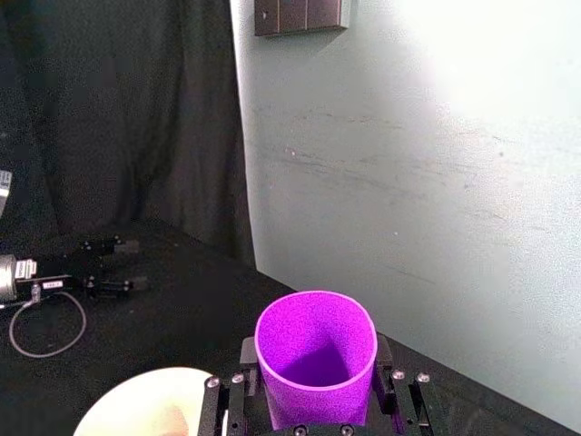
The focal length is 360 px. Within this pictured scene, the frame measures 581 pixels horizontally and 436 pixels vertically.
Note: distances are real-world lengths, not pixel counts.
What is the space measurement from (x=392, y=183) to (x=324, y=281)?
1.171 feet

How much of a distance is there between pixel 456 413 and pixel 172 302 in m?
0.449

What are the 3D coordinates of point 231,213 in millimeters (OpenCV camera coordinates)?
(-169, -16, 1027)

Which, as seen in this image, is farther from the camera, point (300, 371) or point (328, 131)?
point (328, 131)

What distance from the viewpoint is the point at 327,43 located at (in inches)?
31.79

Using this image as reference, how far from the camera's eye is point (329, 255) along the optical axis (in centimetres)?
95.9

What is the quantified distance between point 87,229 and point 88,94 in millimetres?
331

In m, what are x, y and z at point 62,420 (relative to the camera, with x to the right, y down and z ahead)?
(-0.255, 0.226, 0.397)

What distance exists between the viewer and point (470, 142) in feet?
2.143

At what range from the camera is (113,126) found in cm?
87.0

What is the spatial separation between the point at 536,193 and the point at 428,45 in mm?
329

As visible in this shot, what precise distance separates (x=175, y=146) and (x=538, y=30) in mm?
832

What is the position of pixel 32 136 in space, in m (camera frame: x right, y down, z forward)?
(-0.562, -0.179, 0.773)

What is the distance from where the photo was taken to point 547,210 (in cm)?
59.7

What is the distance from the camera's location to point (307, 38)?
2.758 feet

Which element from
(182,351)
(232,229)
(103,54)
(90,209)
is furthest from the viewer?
(232,229)

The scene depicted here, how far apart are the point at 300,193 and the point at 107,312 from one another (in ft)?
1.829

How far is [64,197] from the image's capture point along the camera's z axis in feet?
2.795

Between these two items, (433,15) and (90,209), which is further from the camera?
(90,209)

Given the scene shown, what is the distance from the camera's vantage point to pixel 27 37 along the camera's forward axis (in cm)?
72.2

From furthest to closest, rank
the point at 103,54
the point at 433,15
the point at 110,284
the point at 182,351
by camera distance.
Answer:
the point at 103,54
the point at 433,15
the point at 182,351
the point at 110,284

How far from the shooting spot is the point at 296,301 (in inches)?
6.33

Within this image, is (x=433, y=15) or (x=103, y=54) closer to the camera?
(x=433, y=15)
